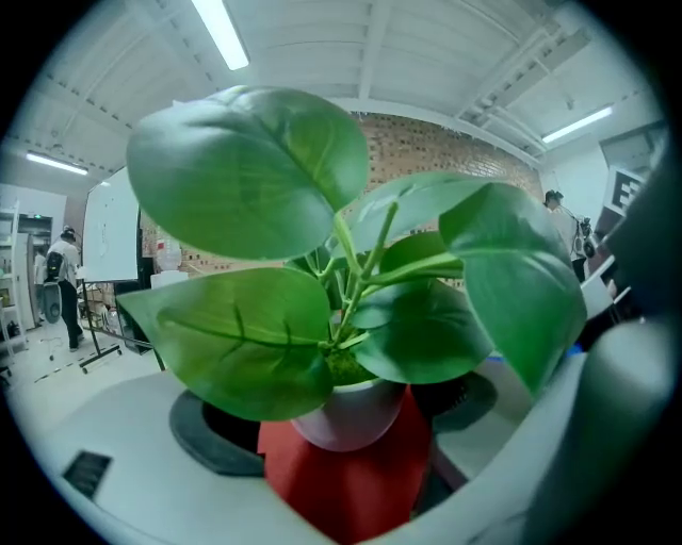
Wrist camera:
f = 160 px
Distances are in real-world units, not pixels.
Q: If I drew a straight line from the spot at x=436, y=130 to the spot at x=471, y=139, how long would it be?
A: ~2.5 ft
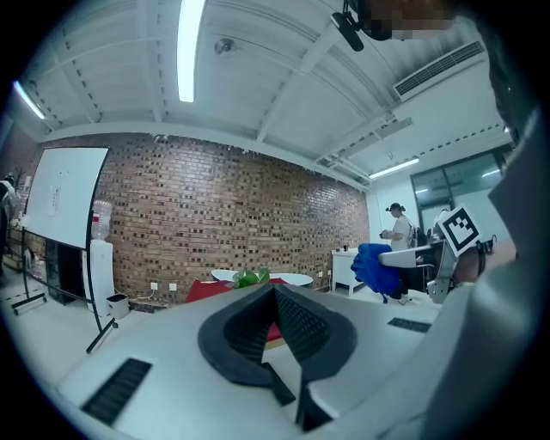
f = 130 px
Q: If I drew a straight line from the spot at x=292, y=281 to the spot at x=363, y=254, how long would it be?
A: ~6.1 ft
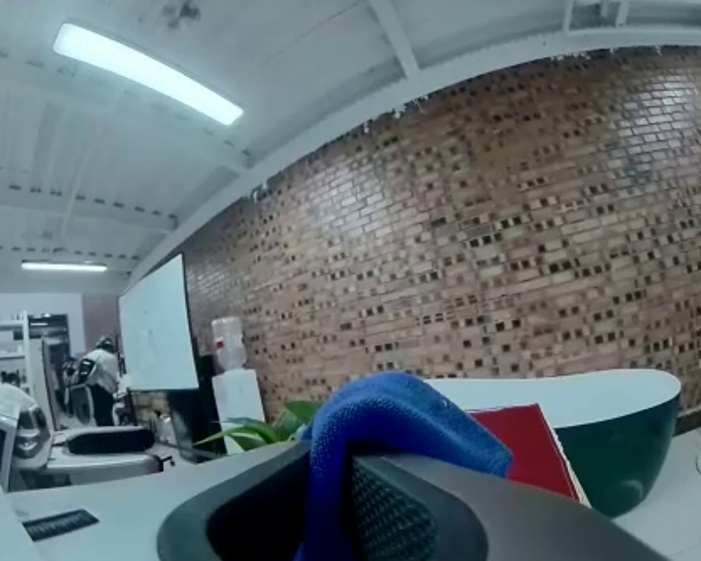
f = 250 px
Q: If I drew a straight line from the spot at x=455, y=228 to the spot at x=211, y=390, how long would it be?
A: ~9.3 ft
